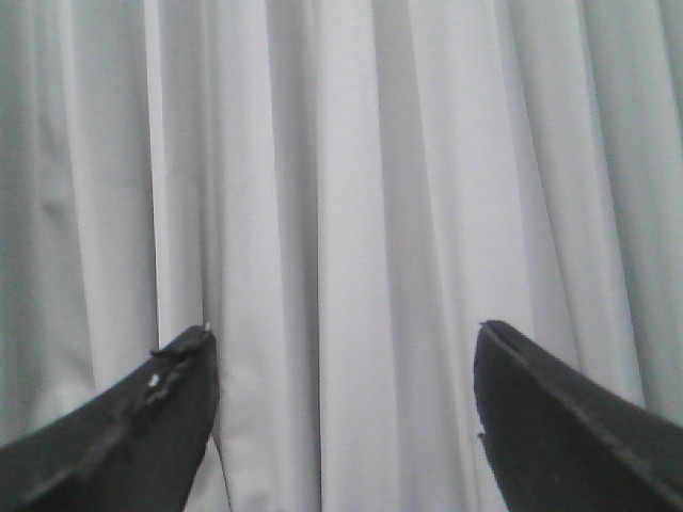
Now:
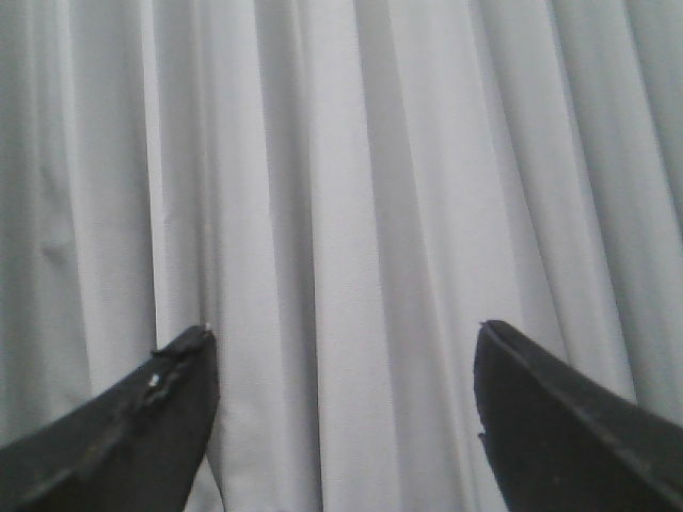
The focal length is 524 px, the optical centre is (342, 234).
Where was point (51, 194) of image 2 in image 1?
[50, 147]
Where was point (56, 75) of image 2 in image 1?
[55, 22]
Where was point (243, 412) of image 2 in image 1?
[244, 375]
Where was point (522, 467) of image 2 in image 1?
on the gripper
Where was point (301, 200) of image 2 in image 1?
[308, 161]
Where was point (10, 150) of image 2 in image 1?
[7, 100]
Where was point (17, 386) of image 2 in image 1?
[15, 342]
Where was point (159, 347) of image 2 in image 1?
[159, 307]
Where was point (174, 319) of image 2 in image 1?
[174, 279]
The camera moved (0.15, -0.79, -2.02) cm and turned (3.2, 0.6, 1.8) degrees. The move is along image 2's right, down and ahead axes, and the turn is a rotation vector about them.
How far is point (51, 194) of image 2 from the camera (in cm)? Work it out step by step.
In image 1: (50, 147)
Lens distortion: small
Without the rotation = (50, 147) rotated by (-3.2, -0.6, -1.8) degrees = (43, 186)
Parallax in x = 43 - 51 = -8 px, too small to triangulate
Depth ≈ 65.8 cm
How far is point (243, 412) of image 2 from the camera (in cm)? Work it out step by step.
In image 1: (244, 375)
Lens distortion: small
Without the rotation = (244, 375) rotated by (-3.2, -0.6, -1.8) degrees = (242, 410)
Parallax in y = 410 - 412 = -2 px, too small to triangulate
Depth ≈ 59.6 cm
